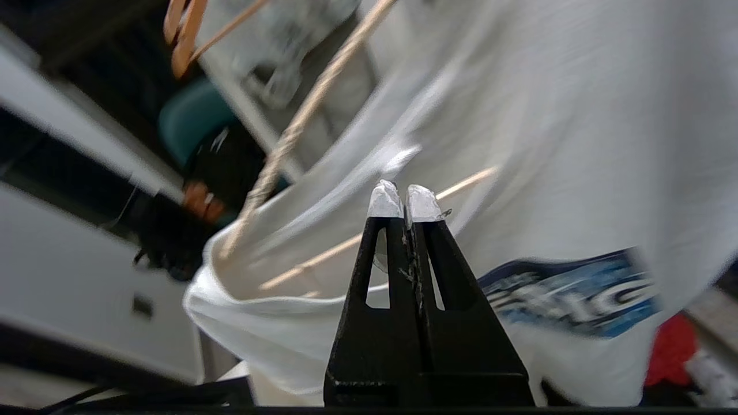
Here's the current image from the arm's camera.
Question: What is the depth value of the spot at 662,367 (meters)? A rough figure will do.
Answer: 0.74 meters

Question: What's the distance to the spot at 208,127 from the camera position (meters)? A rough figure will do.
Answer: 0.98 meters

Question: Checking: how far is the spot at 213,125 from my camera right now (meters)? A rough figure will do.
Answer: 0.98 meters

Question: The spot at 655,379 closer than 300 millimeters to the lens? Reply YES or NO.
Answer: NO

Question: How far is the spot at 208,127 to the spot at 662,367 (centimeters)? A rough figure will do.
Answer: 118 centimeters

